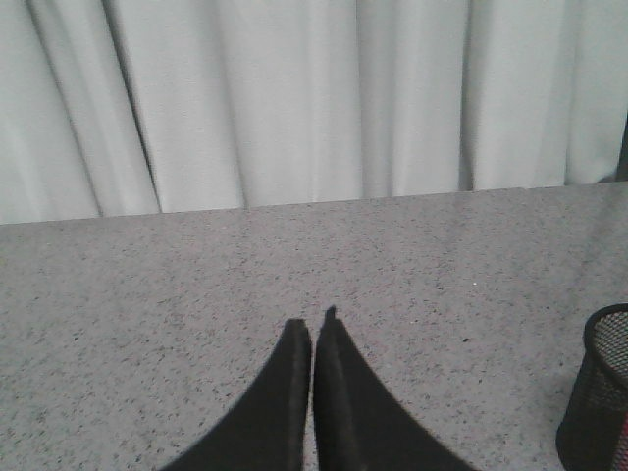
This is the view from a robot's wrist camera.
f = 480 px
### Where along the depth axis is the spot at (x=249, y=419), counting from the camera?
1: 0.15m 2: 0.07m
2

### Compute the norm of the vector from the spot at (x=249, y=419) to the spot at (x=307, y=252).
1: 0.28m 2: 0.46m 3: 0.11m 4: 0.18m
2

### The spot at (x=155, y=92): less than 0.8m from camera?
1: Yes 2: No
1

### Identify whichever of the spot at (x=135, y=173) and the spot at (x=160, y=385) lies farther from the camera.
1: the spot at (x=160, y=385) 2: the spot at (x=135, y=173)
2

